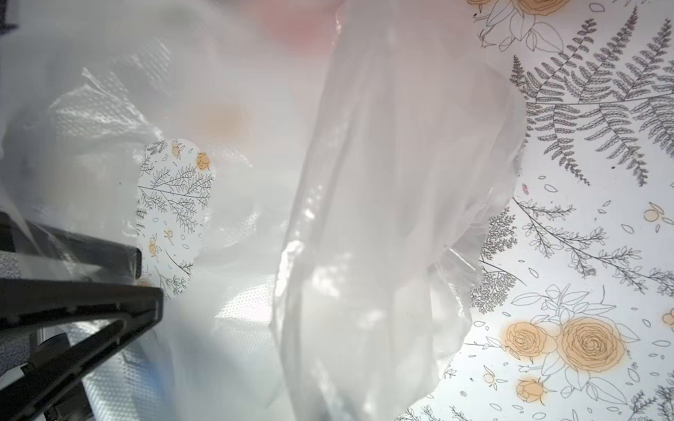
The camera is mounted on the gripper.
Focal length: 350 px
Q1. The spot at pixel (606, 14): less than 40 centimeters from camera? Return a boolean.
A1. true

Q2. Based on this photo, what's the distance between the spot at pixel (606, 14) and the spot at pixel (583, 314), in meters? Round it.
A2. Somewhere around 0.19 meters.

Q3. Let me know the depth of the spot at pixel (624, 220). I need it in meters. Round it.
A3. Close to 0.24 meters.

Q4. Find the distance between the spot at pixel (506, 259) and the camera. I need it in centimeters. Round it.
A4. It's roughly 28 centimeters from the lens.

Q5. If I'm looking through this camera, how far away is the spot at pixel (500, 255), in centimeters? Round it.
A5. Its depth is about 28 centimeters.

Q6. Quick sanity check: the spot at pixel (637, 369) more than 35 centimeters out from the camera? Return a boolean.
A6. false

